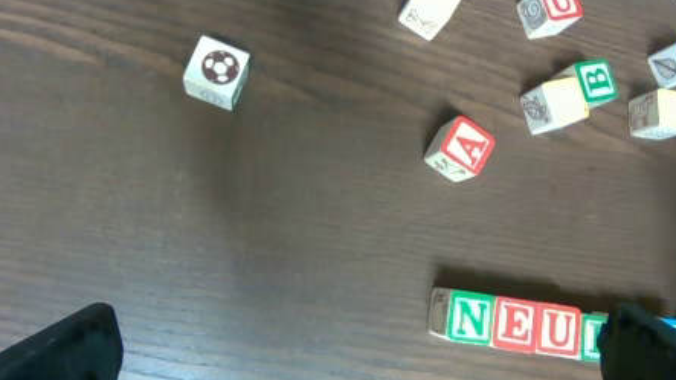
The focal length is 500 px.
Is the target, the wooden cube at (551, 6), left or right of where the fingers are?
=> For the wooden cube at (551, 6), it's right.
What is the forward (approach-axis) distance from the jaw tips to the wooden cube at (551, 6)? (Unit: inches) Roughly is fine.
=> Roughly 12 in.
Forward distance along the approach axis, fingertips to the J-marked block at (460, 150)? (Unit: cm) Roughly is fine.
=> Approx. 22 cm.
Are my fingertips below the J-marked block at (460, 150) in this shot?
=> Yes.
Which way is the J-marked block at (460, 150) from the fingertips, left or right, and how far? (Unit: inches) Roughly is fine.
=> 3 in right, approximately.
